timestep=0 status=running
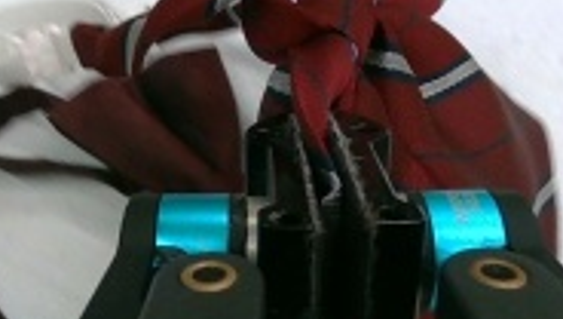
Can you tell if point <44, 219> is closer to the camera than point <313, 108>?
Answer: No.
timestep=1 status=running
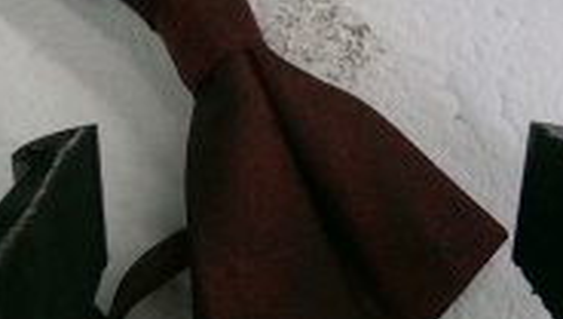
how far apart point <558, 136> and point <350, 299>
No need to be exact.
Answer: 4 cm.
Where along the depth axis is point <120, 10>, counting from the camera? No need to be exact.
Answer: 13 cm.
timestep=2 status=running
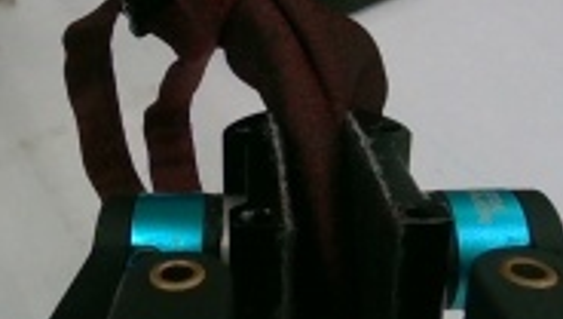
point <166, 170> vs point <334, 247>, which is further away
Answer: Point <166, 170>.
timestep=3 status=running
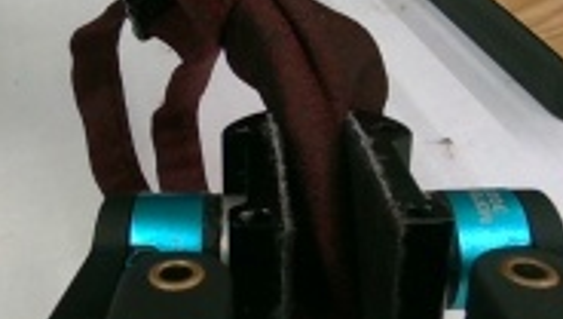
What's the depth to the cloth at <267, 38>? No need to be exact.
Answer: 9 cm.
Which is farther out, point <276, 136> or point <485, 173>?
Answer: Point <485, 173>.
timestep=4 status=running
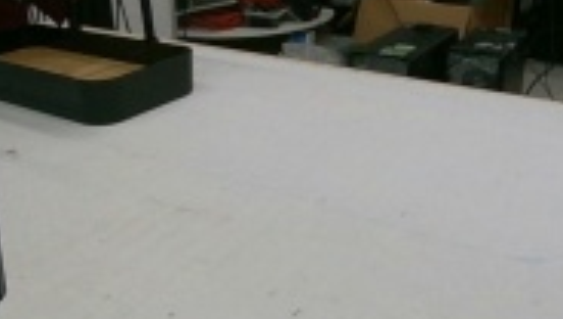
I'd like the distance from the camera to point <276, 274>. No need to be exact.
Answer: 26 cm.
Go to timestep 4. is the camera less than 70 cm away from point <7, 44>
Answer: Yes.
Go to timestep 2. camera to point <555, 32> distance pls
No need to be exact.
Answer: 36 cm.
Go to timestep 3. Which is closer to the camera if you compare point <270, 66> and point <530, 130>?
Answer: Point <270, 66>.
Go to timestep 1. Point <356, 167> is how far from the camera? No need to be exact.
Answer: 9 cm.
